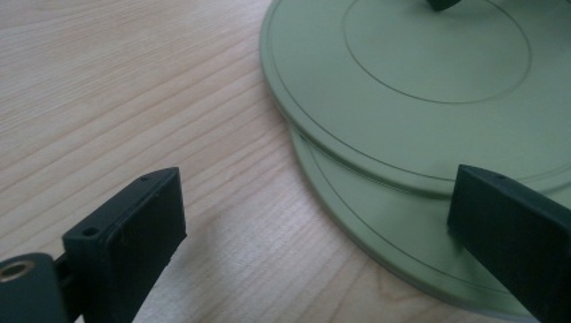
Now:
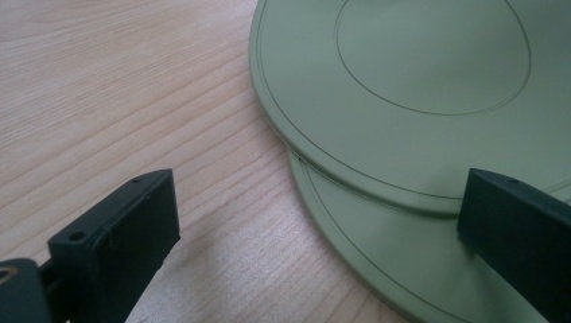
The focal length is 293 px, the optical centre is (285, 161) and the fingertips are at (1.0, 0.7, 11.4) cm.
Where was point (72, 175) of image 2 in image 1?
[80, 154]
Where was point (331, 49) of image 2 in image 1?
[339, 39]
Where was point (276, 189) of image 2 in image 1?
[279, 164]
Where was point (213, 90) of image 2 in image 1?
[216, 74]
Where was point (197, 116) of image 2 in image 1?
[201, 98]
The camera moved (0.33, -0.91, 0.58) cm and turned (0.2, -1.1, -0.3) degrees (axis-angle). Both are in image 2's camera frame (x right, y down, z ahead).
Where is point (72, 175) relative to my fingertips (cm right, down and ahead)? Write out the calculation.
In image 1: (80, 154)
Lens distortion: small
With the camera's turn undone = (80, 154) rotated by (-0.2, 1.1, 0.3) degrees = (88, 154)
Disparity in y = 154 - 175 = -21 px
Pixels from centre = 154 - 161 = -7 px
Depth = (focal length × move down - pixels from centre × move ahead) / disparity = (293 × (-0.91) - (-7) × 0.58) / (-21) = (-266.63 - (-4.06)) / (-21) = -262.57 / (-21) = 12.5 cm
Right of the camera = (x - centre x) × depth / focal length = (72 - 285) × 12.5 / 293 = -9.1 cm
Down from the camera = (y - centre y) × depth / focal length = (175 - 161) × 12.5 / 293 = 0.6 cm
From the fingertips = (right, down, depth) - fingertips = (-9.1, 0.6, 12.5) - (1.0, 0.7, 11.4) = (-10.1, -0.1, 1.1) cm
Is that point where the fingertips would close? no
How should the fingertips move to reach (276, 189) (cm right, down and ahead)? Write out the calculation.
In image 1: (279, 164)
Lens distortion: small
With the camera's turn undone = (279, 164) rotated by (-0.2, 1.1, 0.3) degrees = (285, 165)
Disparity in y = 165 - 189 = -24 px
Pixels from centre = 165 - 161 = 4 px
Depth = (focal length × move down - pixels from centre × move ahead) / disparity = (293 × (-0.91) - 4 × 0.58) / (-24) = (-266.63 - 2.32) / (-24) = -268.95 / (-24) = 11.2 cm
Right of the camera = (x - centre x) × depth / focal length = (276 - 285) × 11.2 / 293 = -0.3 cm
Down from the camera = (y - centre y) × depth / focal length = (189 - 161) × 11.2 / 293 = 1.1 cm
From the fingertips = (right, down, depth) - fingertips = (-0.3, 1.1, 11.2) - (1.0, 0.7, 11.4) = (-1.3, 0.4, -0.2) cm
Is that point where the fingertips would close? yes
